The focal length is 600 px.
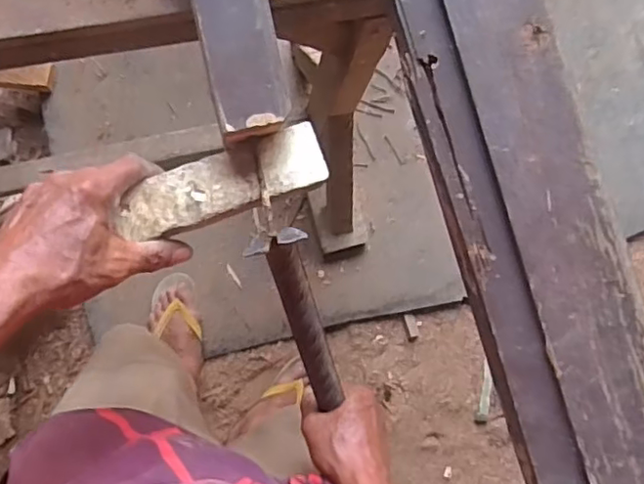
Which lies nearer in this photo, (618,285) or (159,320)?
(618,285)

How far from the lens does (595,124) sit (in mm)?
1329

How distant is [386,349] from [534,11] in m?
0.895

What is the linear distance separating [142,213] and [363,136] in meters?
0.902

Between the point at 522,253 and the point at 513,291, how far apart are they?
0.034 metres

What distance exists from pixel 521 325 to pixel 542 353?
0.029m

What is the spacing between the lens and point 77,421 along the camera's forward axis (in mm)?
555

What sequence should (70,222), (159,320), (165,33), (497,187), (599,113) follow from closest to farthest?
(70,222), (497,187), (165,33), (159,320), (599,113)

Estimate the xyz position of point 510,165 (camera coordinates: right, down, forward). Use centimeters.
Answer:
(15.9, -6.5, 51.2)

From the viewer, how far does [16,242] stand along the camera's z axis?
371 millimetres

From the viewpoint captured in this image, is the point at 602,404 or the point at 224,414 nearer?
the point at 602,404

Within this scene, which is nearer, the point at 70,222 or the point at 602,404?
the point at 70,222

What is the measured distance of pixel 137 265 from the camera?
42.1cm

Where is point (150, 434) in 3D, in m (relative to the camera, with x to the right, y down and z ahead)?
(-0.161, 0.179, 0.558)

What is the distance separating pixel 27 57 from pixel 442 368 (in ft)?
3.398

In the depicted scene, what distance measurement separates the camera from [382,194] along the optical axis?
1291 mm

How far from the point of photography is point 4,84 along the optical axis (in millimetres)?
1188

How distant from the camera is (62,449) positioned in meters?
0.522

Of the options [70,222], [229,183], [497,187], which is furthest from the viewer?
[497,187]

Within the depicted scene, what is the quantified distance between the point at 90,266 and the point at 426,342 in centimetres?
101.8

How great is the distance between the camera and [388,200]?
1294 millimetres

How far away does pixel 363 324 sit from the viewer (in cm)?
129.1

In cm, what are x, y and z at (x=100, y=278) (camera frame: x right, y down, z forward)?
(-15.1, 2.4, 39.7)
